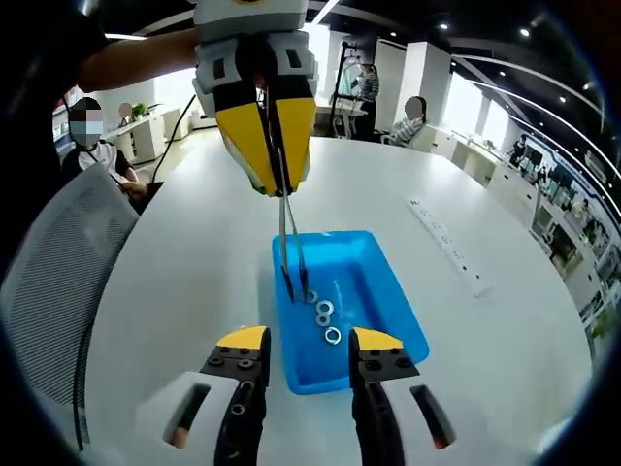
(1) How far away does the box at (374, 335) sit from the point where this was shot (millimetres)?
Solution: 92
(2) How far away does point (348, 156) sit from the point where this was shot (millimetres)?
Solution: 605
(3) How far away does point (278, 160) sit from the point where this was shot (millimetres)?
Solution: 86
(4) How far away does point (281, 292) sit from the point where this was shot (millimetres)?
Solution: 186
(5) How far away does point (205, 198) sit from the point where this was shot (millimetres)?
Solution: 365
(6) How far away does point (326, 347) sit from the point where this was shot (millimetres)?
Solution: 187
